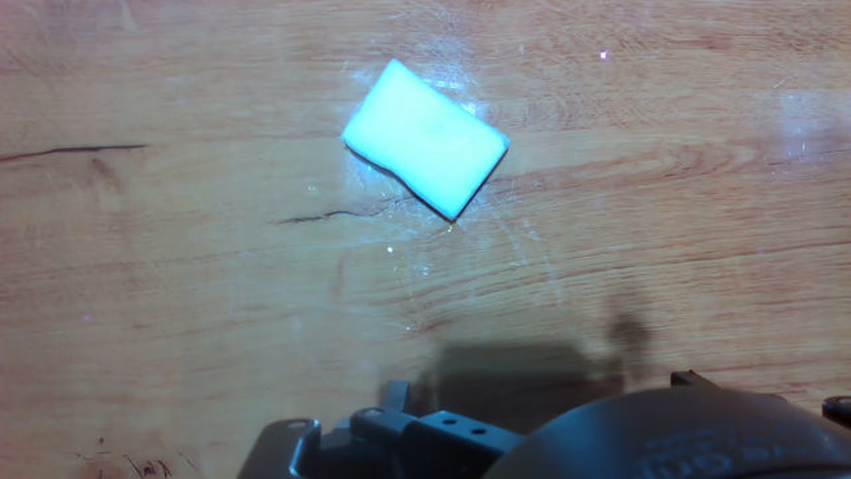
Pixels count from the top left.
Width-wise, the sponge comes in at 6.0 centimeters.
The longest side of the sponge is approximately 9.4 centimeters.
